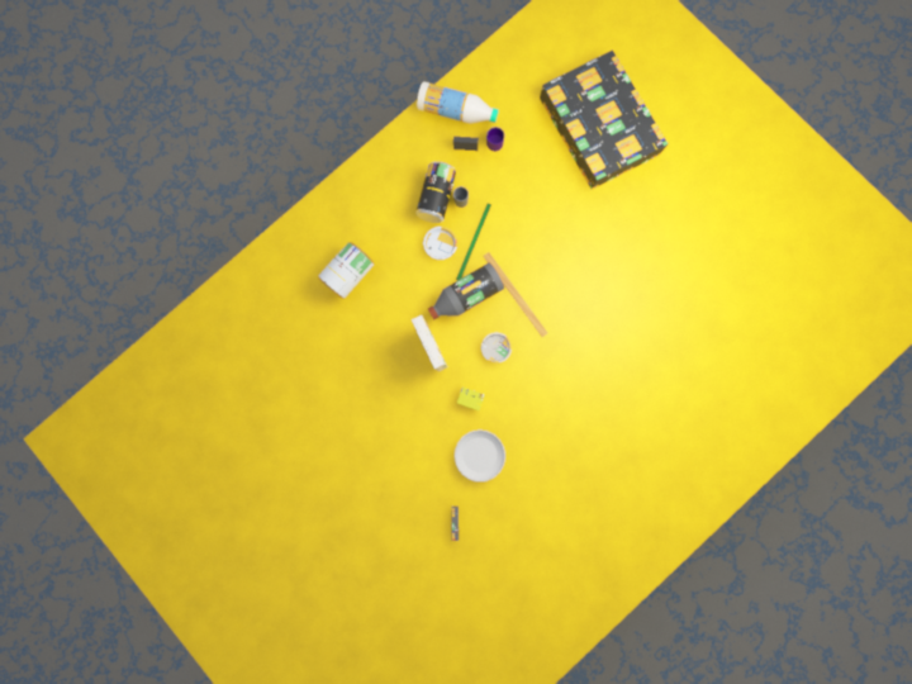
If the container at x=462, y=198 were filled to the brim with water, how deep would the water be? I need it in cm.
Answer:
4.2cm
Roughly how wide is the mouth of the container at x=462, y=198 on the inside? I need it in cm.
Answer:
3.2cm
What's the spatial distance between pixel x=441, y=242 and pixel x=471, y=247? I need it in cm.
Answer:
7.2cm
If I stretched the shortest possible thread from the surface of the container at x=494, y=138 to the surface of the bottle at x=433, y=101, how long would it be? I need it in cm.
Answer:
1.6cm
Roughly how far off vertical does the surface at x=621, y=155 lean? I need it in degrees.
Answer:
90°
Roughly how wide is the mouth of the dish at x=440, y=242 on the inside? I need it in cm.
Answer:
6.8cm
